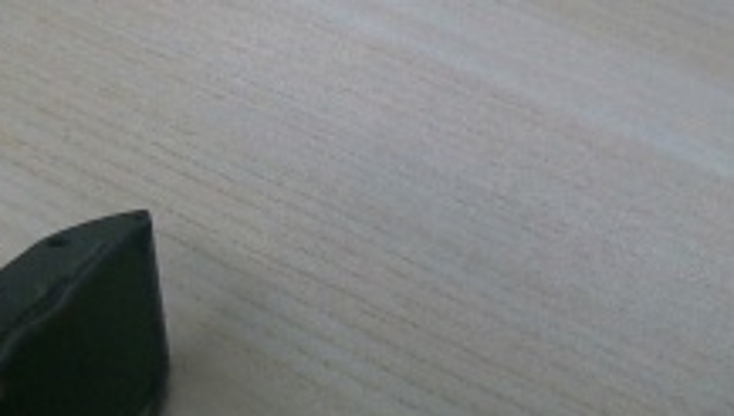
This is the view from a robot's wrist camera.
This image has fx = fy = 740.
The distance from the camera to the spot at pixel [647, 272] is 10 centimetres.
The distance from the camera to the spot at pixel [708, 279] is 10 centimetres.
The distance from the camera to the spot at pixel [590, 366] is 9 centimetres.
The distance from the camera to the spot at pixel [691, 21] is 12 centimetres.
